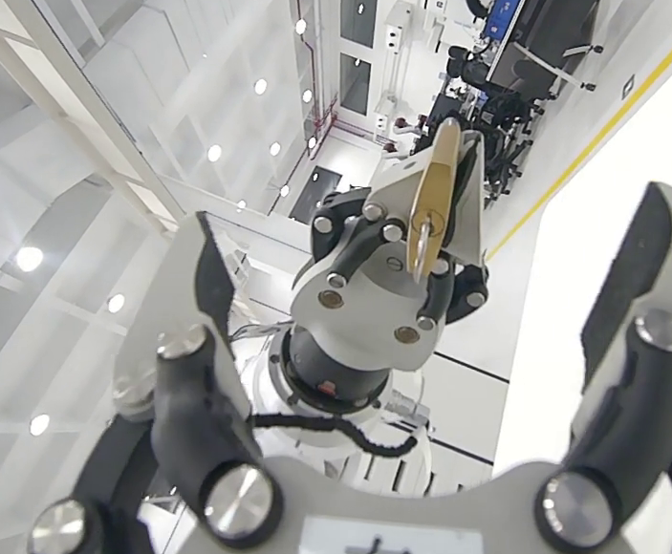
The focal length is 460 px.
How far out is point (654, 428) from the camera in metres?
0.076

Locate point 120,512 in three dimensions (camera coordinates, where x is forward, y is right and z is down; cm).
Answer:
(9.4, -3.9, 4.2)

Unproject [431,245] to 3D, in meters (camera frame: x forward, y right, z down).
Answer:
(0.199, 0.044, -0.015)

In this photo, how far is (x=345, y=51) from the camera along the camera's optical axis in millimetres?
6834

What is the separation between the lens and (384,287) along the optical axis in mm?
235

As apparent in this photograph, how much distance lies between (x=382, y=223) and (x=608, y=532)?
169mm

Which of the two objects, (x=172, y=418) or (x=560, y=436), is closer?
(x=172, y=418)

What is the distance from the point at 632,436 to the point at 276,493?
0.191 feet

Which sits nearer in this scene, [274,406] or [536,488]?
[536,488]

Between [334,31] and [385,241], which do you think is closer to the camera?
[385,241]

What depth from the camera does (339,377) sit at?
0.301m

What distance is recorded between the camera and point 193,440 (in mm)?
88

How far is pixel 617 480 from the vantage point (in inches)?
2.84

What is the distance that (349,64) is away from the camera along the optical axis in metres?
6.982

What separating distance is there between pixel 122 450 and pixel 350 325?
0.519 ft

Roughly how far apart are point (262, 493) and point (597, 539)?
1.94 inches

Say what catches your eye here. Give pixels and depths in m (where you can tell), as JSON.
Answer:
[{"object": "silver key", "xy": [422, 244]}, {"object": "brass lock", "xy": [440, 181], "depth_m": 0.197}]

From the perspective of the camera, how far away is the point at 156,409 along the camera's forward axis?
9.7 cm
